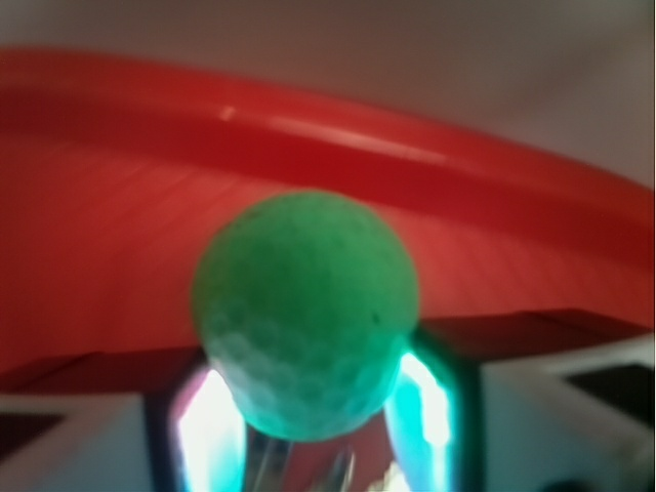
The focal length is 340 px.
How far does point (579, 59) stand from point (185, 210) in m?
0.15

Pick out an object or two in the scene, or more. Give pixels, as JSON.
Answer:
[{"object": "green ball", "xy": [305, 313]}, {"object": "red tray", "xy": [308, 144]}]

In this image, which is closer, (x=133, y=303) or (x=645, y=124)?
(x=133, y=303)

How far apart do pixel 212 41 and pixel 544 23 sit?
124 millimetres

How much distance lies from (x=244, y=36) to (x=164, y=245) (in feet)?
0.23

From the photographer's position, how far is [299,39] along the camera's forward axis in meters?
0.10

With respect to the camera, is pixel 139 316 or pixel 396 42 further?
pixel 396 42

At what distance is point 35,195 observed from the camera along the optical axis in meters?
0.09

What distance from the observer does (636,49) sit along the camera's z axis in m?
0.12

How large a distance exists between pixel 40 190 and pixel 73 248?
2.0 centimetres

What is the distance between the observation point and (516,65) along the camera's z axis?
0.366ft

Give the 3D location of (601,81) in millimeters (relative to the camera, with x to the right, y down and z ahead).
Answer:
(110, -65, 116)

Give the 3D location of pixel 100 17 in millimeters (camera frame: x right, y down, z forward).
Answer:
(-67, -74, 98)

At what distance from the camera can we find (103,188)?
0.09 meters

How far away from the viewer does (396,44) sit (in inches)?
4.21

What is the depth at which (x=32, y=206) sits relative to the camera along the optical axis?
0.09 m

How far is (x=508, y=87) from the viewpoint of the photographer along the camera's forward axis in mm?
109

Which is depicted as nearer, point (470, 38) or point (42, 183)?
point (42, 183)
